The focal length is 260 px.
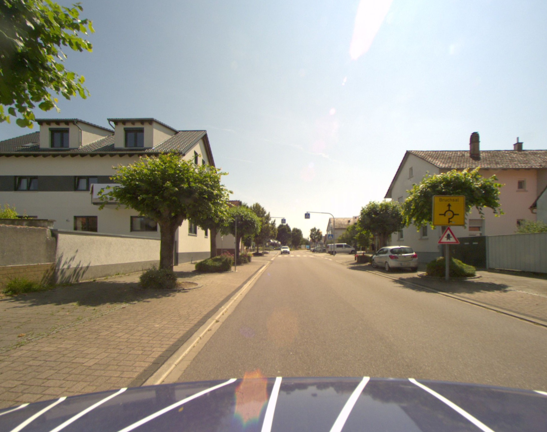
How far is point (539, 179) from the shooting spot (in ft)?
58.4

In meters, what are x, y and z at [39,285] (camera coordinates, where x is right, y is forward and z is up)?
(-6.92, 7.64, -2.09)

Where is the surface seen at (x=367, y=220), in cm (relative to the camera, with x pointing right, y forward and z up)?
(708, 1927, -39)

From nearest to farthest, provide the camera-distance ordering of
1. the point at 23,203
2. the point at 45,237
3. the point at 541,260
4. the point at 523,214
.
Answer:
the point at 45,237 < the point at 541,260 < the point at 523,214 < the point at 23,203

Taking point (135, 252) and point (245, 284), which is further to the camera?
point (135, 252)

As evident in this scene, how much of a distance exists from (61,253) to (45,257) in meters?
0.59

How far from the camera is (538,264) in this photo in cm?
1065

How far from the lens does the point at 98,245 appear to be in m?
10.3

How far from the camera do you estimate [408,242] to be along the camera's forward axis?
22437 mm

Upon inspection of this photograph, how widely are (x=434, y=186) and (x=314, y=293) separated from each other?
7492mm

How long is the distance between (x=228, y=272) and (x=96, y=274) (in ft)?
20.1

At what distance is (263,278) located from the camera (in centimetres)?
1317

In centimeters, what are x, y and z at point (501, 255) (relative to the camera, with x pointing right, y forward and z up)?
(1150, 1257, -201)

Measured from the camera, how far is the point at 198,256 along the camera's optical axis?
21576 millimetres

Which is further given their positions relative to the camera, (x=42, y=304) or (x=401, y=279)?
(x=401, y=279)

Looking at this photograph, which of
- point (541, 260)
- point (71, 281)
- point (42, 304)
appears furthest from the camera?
point (541, 260)

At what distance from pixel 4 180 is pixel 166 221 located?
1832 centimetres

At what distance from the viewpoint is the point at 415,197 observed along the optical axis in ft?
38.3

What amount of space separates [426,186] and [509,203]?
11.7m

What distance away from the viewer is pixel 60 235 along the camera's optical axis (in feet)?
28.2

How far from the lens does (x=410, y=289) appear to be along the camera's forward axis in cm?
917

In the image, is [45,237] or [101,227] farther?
[101,227]

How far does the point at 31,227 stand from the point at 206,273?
7.20 meters
